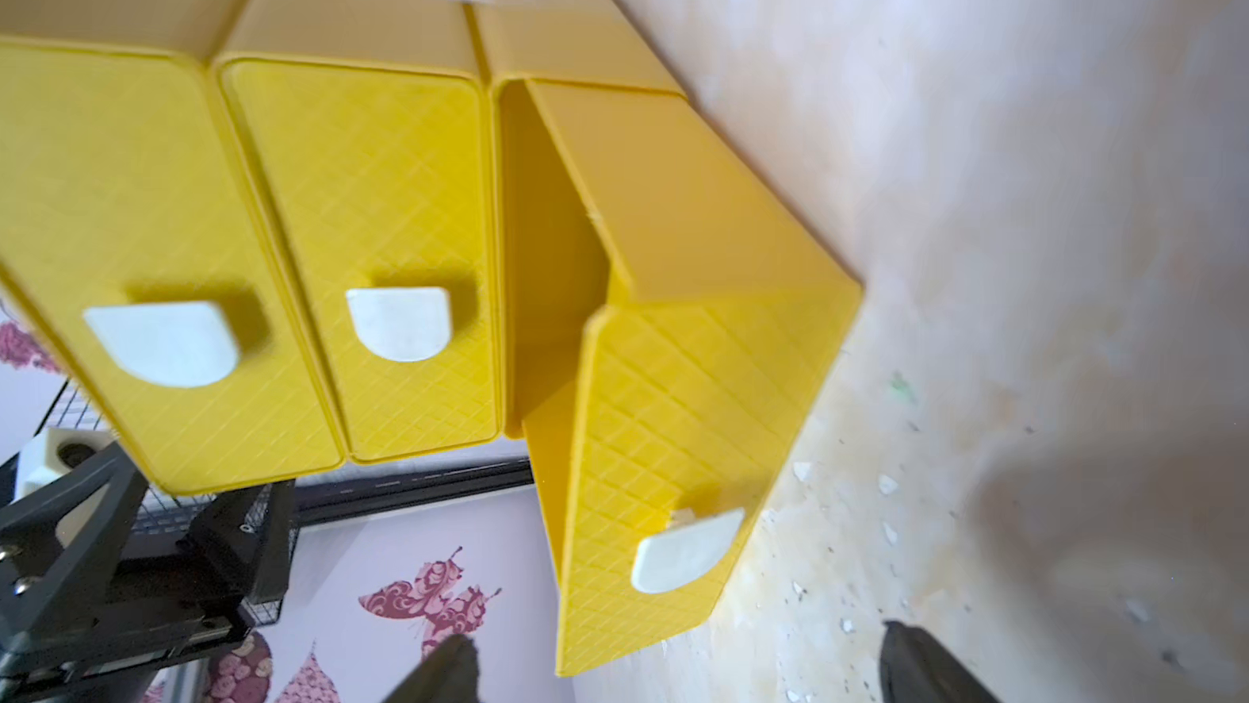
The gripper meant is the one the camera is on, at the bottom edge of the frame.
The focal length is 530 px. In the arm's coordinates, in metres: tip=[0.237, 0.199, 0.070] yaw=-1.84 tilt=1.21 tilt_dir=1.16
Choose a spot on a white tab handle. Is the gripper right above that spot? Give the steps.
White tab handle: pixel (687, 558)
Where the gripper would land: (956, 572)
Error right in the image ≈ -0.066 m
Error up in the image ≈ -0.036 m, ignoring height (the point only appears above the landing spot because of the viewpoint)
Image right, in the arm's axes = (cos(yaw), sin(yaw)) = (cos(-1.84), sin(-1.84)) = (-0.266, -0.964)
Image up, in the arm's axes = (-sin(yaw), cos(yaw)) = (0.964, -0.266)
Move = error right * image right + error up * image up = -0.066 * (-0.266, -0.964) + (-0.036) * (0.964, -0.266) = (-0.017, 0.073) m
New position = tip + move = (0.237, 0.199) + (-0.017, 0.073) = (0.220, 0.272) m
Length of the move = sqrt((-0.017)^2 + 0.073^2) = 0.075 m
Lined up (within 0.02 m)? 0.075 >= 0.02, so no
